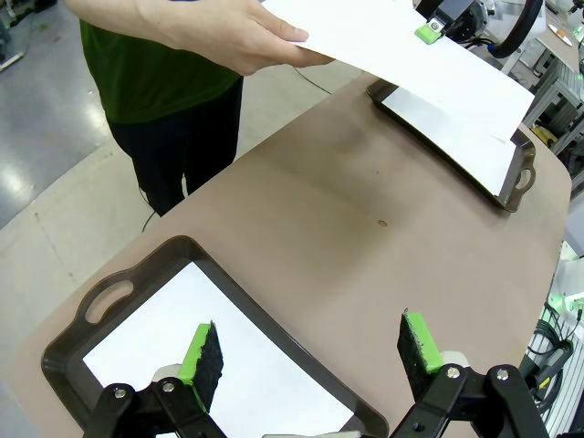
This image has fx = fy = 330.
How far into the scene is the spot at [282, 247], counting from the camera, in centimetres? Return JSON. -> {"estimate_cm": 46.9}
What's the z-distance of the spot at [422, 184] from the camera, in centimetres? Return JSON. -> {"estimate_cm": 56.2}
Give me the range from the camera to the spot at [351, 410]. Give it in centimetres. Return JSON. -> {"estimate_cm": 37.6}
